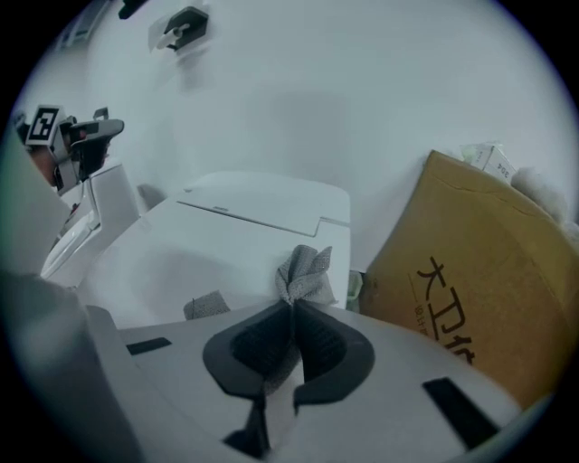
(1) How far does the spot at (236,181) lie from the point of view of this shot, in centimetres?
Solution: 32.4 centimetres.
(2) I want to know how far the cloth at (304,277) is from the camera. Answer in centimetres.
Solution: 12.2 centimetres.
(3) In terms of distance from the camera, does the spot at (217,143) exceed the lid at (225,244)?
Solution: Yes.
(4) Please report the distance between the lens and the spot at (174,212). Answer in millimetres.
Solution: 223 millimetres.
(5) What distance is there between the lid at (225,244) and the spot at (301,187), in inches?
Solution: 8.2 inches.
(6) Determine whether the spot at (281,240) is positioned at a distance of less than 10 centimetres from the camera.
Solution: No.
